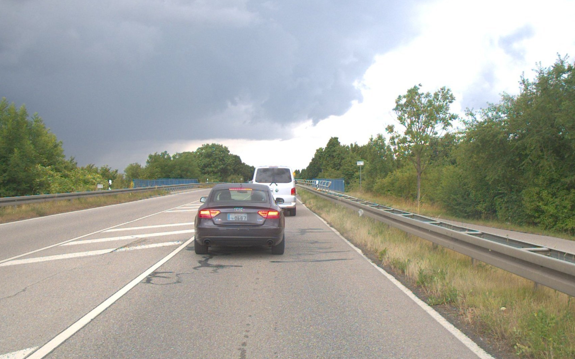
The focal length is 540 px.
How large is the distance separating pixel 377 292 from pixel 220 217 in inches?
150

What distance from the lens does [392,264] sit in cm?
952

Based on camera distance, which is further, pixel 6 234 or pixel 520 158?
pixel 520 158

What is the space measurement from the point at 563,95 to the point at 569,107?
2800mm

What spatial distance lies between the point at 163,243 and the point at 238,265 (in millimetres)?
3590

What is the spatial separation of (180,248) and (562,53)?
41.9ft

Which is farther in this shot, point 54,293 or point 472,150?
point 472,150

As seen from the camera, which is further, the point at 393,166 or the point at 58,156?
the point at 393,166

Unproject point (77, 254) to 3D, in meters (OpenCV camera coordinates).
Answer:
(-4.20, 1.42, 10.83)

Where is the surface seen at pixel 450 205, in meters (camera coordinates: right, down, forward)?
(6.66, 0.99, 22.19)

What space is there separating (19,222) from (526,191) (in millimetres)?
17071

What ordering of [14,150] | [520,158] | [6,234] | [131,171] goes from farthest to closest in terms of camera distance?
1. [131,171]
2. [14,150]
3. [520,158]
4. [6,234]

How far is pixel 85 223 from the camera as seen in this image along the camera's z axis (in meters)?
18.1

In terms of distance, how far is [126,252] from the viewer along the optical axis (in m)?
11.2

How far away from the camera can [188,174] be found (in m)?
76.1

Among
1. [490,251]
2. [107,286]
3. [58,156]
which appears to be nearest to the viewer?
[490,251]

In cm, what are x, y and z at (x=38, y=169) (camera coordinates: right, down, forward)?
(-1474, -56, 3209)

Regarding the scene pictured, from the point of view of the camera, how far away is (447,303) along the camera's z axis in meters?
6.59

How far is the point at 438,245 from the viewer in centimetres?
1012

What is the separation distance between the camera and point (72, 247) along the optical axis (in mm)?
12073

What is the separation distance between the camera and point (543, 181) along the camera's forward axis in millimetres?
17117

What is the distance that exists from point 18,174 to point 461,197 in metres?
21.1

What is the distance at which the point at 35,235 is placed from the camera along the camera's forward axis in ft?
47.7
